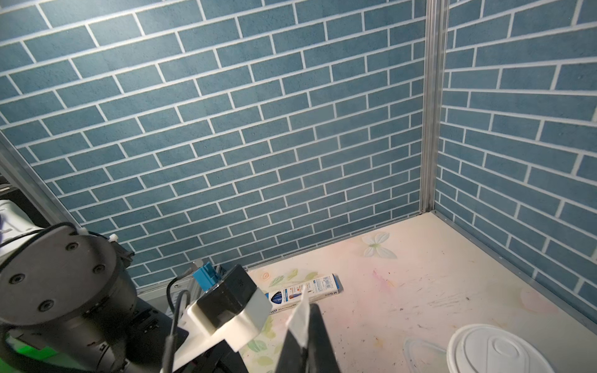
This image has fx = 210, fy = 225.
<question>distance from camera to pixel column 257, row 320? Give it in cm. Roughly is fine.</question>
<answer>15</answer>
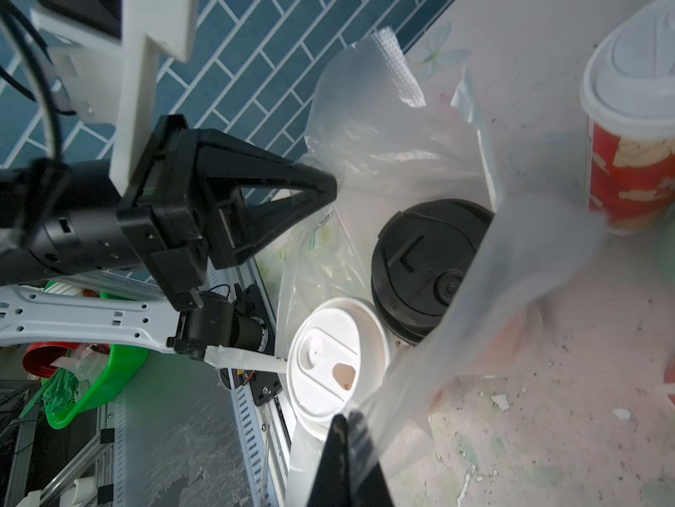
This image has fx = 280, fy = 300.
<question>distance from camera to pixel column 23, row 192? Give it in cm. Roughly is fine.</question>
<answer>13</answer>
